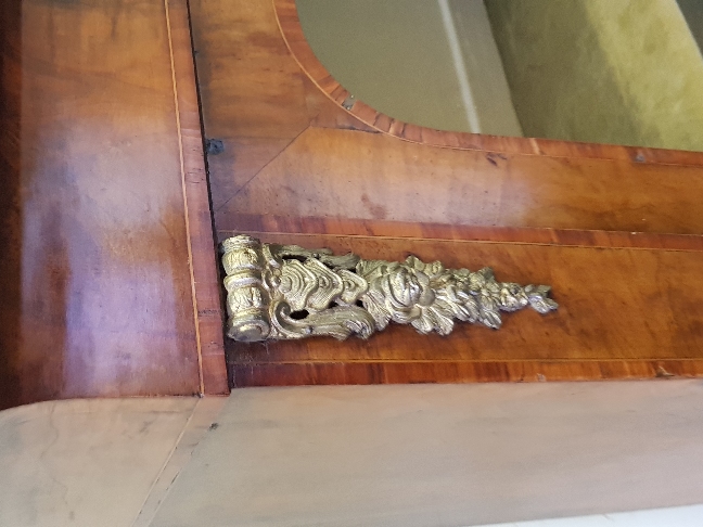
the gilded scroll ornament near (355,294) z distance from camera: 16 inches
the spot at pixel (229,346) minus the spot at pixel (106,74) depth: -2 inches
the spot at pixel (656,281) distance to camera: 19 inches
